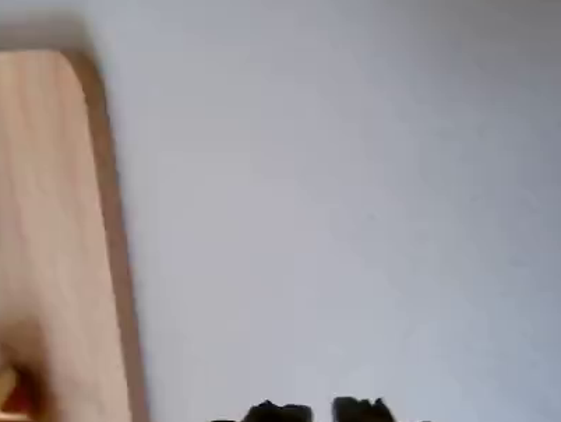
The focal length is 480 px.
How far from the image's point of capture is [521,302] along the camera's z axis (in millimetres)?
119

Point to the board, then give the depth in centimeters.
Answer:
(49,256), 19.0 centimeters

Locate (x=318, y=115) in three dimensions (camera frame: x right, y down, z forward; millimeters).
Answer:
(9, -24, 125)

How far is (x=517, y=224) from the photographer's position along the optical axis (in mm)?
114

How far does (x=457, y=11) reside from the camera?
10.6cm

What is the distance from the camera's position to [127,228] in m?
0.172

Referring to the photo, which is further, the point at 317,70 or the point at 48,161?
the point at 48,161

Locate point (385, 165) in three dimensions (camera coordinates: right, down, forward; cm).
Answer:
(2.5, -1.1, 12.2)

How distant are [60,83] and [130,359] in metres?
0.110

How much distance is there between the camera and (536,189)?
11.0cm

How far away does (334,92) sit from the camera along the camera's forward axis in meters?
0.122

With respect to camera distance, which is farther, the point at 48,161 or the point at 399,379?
the point at 48,161

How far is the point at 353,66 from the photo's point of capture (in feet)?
0.387

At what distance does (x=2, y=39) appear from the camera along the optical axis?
0.557ft

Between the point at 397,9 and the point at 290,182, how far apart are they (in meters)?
0.049

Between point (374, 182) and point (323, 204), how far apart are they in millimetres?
15

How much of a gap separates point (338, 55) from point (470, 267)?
2.32 inches
